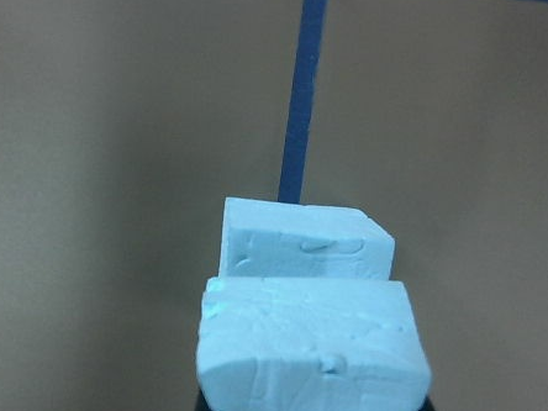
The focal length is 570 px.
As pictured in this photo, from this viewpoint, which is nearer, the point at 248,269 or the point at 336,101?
the point at 248,269

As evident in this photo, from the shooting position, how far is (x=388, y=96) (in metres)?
0.247

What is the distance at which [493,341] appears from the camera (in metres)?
0.271

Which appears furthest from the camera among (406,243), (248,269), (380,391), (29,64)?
(406,243)

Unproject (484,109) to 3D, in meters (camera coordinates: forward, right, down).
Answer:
(0.250, 0.092, -0.042)

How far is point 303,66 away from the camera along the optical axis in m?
0.242

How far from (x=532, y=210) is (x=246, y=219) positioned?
0.137 metres

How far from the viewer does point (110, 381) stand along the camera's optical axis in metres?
0.265

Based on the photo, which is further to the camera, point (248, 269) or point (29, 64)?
point (29, 64)

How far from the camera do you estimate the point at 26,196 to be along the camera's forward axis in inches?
9.71

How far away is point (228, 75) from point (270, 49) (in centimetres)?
2.1

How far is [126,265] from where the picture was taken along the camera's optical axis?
255 millimetres

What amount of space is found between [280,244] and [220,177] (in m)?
0.063

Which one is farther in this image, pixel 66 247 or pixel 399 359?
pixel 66 247

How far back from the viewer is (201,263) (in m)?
0.257

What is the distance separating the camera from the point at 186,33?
0.779 ft

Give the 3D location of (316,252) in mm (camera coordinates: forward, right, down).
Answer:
(200, 15, 16)

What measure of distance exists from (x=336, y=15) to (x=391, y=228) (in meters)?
0.096

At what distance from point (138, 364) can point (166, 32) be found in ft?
0.490

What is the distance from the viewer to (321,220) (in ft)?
0.736

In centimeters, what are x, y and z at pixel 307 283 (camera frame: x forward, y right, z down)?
(17.8, 1.1, 2.4)

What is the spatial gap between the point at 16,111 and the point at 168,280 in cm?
9.7

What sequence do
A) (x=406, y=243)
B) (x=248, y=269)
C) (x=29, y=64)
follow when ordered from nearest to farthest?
1. (x=248, y=269)
2. (x=29, y=64)
3. (x=406, y=243)
